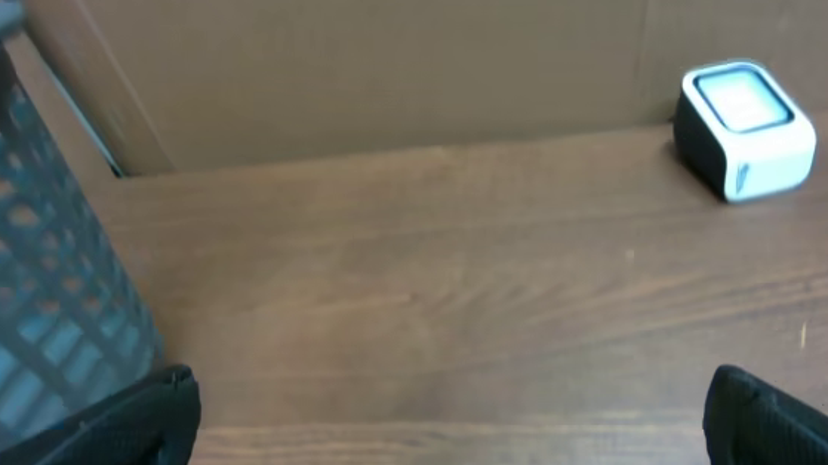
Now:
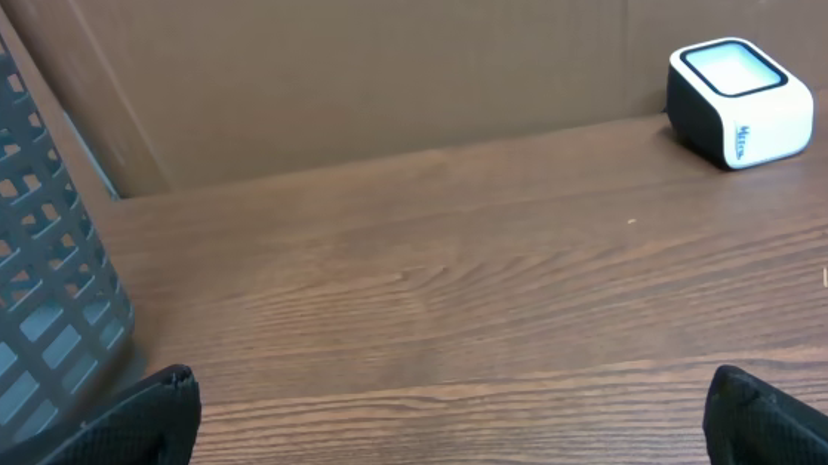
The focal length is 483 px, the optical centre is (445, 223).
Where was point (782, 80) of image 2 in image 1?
[789, 117]
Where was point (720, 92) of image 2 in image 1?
[728, 127]
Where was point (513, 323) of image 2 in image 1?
[515, 360]
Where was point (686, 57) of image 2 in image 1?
[699, 82]
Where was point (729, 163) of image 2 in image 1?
[728, 197]
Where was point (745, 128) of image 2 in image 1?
[747, 165]
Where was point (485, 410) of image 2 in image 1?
[488, 452]
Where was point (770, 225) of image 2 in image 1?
[760, 272]
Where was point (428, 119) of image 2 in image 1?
[435, 115]
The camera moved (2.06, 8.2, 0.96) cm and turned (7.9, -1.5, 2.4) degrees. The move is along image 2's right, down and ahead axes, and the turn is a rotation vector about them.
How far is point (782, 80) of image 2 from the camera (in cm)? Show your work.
Same point in image 1: (789, 117)
Lens distortion: small
With the camera's turn undone = (789, 117) rotated by (-7.9, 1.5, -2.4) degrees = (797, 169)
Disparity in y = 169 - 80 = 89 px
Pixels from centre = 169 - 223 = -54 px
Depth = (focal length * move down - pixels from centre * move ahead) / disparity = (483 * 8.2 - (-54) * 0.96) / 89 = (3960.6 - (-51.84)) / 89 = 4012.44 / 89 = 45.1 cm
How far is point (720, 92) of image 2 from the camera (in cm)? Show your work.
Same point in image 1: (728, 127)
Lens distortion: small
With the camera's turn undone = (728, 127) rotated by (-7.9, 1.5, -2.4) degrees = (737, 182)
Disparity in y = 182 - 92 = 90 px
Pixels from centre = 182 - 223 = -41 px
Depth = (focal length * move down - pixels from centre * move ahead) / disparity = (483 * 8.2 - (-41) * 0.96) / 90 = (3960.6 - (-39.36)) / 90 = 3999.96 / 90 = 44.4 cm
